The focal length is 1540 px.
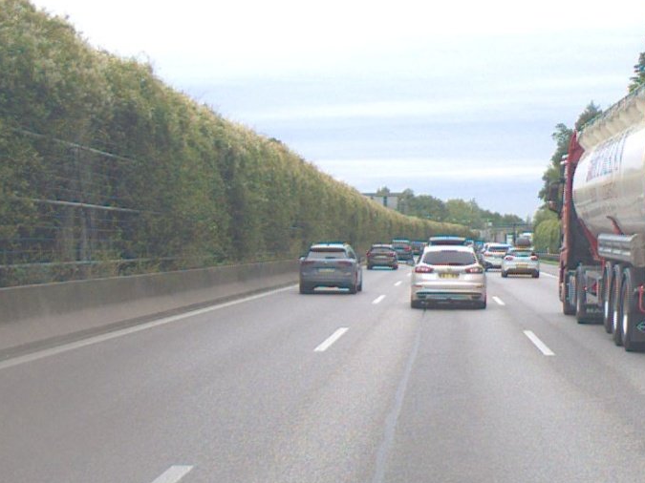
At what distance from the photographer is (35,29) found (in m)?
24.8

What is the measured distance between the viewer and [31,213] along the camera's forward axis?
25.3 m

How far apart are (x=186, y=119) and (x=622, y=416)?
2411 centimetres

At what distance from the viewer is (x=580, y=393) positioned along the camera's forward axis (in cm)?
1576

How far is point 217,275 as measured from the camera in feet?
132

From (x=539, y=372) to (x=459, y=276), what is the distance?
1682cm

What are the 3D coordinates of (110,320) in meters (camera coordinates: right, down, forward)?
(-3.58, 1.28, 26.85)

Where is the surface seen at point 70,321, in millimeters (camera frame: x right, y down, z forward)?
(-3852, 1169, 24278)

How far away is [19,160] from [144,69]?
1015 cm

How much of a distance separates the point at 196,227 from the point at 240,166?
595cm

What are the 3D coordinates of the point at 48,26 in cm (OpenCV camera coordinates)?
(-453, -341, 2626)

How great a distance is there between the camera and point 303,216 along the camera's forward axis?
6904 cm

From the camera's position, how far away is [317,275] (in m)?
45.2

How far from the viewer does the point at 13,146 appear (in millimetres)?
23900

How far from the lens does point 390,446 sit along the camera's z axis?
11.6 m

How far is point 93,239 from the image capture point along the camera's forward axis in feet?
101
